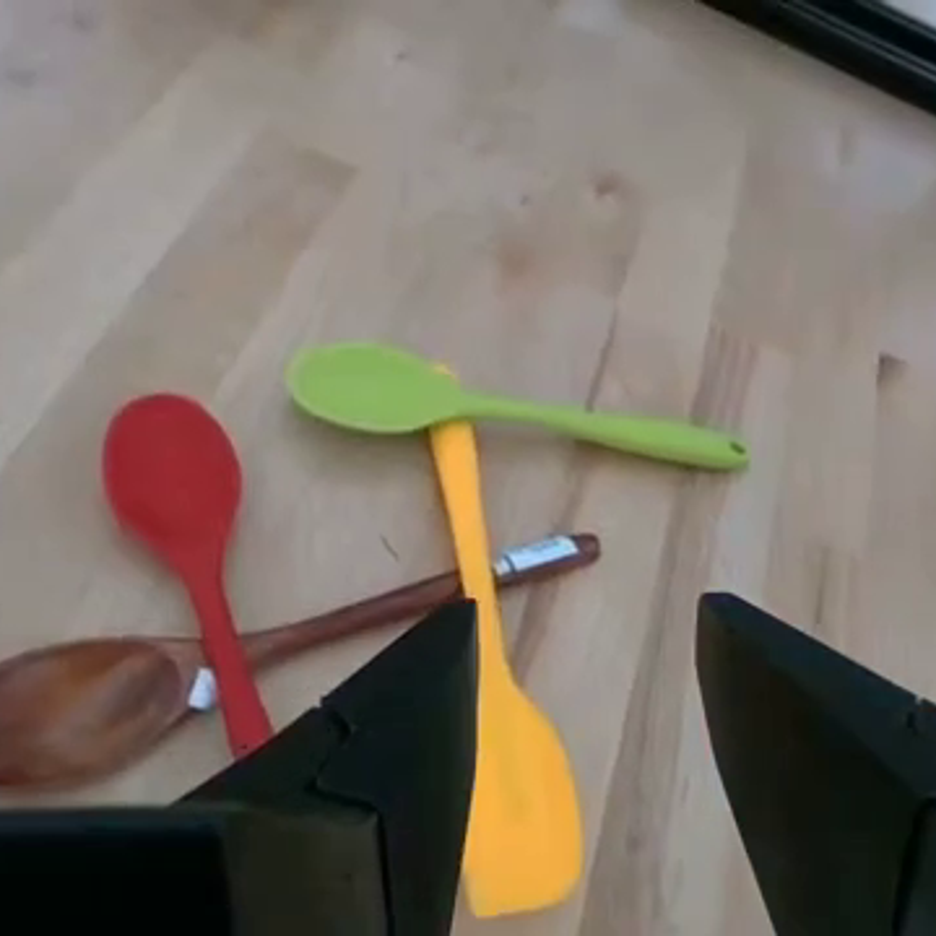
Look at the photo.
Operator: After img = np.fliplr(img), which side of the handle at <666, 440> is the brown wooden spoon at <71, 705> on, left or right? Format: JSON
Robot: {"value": "right"}
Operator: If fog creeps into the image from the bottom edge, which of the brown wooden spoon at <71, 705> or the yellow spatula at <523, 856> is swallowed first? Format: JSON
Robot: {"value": "the yellow spatula"}
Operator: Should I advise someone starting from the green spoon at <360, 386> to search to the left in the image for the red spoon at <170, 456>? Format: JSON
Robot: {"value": "yes"}
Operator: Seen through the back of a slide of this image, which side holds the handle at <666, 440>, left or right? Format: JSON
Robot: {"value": "left"}
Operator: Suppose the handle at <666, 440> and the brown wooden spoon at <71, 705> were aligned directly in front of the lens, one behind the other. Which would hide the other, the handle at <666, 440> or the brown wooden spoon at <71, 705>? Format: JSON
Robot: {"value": "the brown wooden spoon"}
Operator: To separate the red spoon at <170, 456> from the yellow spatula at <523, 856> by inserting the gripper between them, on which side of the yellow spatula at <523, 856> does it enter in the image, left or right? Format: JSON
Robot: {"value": "left"}
